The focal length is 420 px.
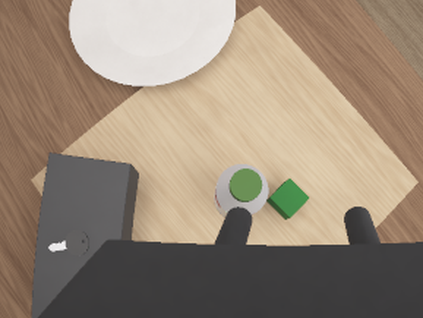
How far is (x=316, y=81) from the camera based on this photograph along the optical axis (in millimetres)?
528

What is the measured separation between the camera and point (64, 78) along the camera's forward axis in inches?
20.54

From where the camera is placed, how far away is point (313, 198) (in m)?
0.496

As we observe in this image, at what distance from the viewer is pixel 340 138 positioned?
0.512m

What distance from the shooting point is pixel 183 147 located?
0.505 m

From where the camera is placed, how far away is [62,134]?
507mm

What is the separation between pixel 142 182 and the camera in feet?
1.624

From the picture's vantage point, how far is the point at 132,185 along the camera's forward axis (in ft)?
1.503

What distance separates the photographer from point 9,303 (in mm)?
462
